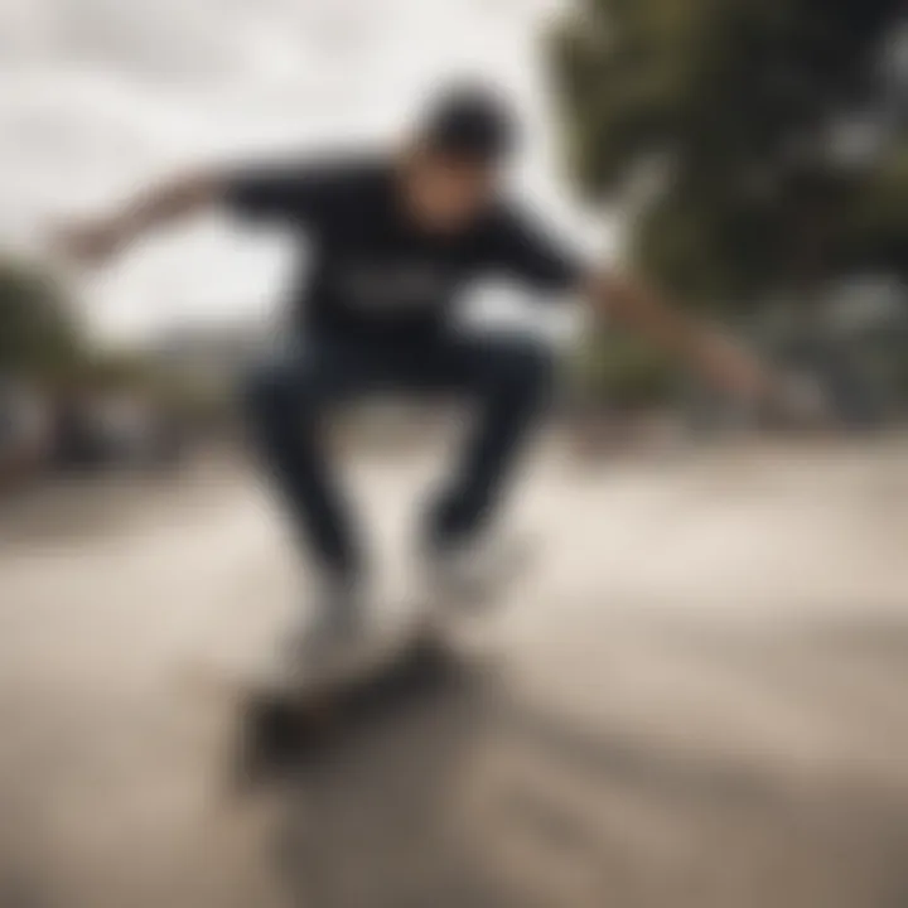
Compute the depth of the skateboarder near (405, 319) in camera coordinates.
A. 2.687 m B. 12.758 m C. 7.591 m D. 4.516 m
A.
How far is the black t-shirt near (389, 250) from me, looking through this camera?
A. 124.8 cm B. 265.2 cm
B.
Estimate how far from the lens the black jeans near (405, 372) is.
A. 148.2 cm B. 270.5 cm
B.
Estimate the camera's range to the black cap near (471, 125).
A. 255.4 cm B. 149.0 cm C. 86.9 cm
A.
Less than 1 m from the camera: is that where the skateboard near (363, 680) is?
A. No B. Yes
A.
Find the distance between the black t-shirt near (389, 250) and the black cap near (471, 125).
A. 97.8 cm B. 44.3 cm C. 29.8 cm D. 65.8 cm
C.
